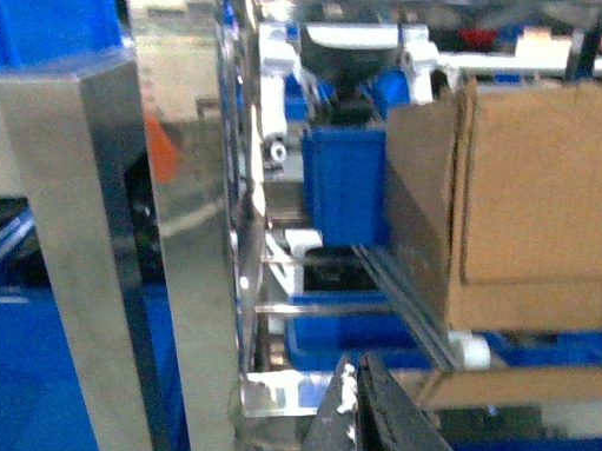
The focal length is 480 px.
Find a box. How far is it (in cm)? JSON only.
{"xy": [531, 204], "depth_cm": 35.6}
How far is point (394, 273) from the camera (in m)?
0.60
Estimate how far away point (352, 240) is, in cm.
72.5
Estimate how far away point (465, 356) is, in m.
0.41
